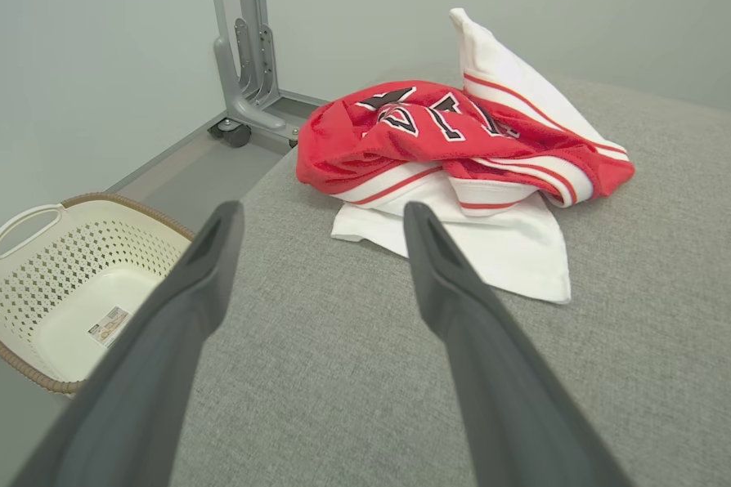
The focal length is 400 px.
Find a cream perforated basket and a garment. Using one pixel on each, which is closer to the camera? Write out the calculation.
Cream perforated basket: pixel (40, 289), depth ~ 59.7 cm
Garment: pixel (414, 140), depth ~ 24.5 cm
Depths: 24.5 < 59.7
Closer: garment
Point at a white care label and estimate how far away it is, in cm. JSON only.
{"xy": [105, 330], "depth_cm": 62.4}
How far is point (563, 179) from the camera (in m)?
0.232
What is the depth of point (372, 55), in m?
0.846
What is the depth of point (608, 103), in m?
0.365
